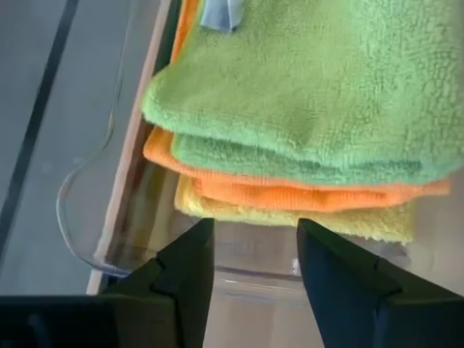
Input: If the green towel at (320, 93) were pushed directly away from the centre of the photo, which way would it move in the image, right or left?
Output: Right
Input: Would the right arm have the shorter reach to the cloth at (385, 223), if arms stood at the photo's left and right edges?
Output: Yes
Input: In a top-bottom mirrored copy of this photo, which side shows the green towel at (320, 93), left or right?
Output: Right
